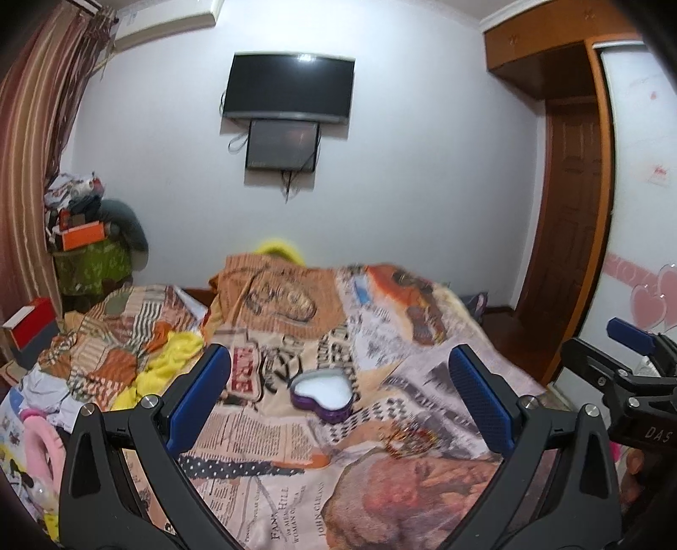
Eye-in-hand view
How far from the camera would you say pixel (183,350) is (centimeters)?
About 50.6 centimeters
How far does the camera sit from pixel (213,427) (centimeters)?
About 28.6 centimeters
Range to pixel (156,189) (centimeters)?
About 127.6 centimeters
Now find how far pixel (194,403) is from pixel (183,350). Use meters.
About 0.548 meters
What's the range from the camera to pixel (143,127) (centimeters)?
About 111.2 centimeters
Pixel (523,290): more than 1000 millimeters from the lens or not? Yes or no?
Yes
